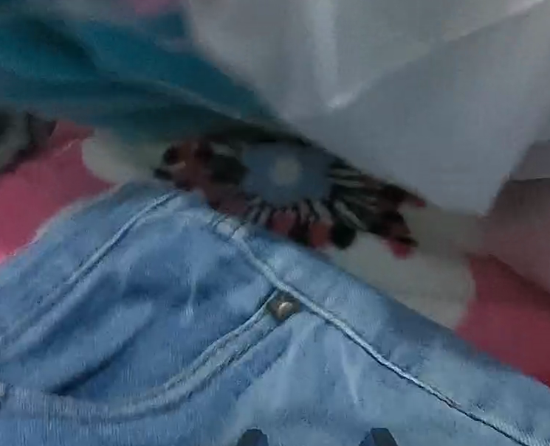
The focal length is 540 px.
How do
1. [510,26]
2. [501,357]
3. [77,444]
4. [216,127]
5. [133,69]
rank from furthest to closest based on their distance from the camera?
1. [216,127]
2. [133,69]
3. [501,357]
4. [77,444]
5. [510,26]

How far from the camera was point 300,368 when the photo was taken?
14.0 centimetres

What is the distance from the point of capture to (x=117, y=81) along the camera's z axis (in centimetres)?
19.1

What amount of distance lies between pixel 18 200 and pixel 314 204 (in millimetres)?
134

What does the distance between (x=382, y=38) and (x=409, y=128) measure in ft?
0.081

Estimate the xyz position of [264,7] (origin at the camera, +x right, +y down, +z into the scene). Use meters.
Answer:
(-0.003, -0.049, 0.120)

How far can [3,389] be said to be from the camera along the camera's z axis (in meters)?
0.133

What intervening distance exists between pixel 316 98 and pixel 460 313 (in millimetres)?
80

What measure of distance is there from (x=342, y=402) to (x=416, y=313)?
0.121 feet

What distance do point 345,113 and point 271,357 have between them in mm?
66

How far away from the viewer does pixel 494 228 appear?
0.153 m

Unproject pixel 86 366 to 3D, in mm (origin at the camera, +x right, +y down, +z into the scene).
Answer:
(-52, 37, 141)

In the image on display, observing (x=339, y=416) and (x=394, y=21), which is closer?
(x=394, y=21)

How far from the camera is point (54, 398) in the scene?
0.440 feet

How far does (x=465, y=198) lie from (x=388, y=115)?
1.19 inches

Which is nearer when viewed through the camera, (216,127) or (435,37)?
(435,37)

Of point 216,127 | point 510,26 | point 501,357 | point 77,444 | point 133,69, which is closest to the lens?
point 510,26

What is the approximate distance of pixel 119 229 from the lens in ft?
0.553

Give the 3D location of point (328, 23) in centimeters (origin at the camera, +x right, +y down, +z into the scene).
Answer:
(1.1, -4.3, 11.2)

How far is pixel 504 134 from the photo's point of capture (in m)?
0.107

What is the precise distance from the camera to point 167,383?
13.9 cm

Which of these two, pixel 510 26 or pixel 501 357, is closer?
pixel 510 26

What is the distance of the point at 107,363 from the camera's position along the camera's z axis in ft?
0.472
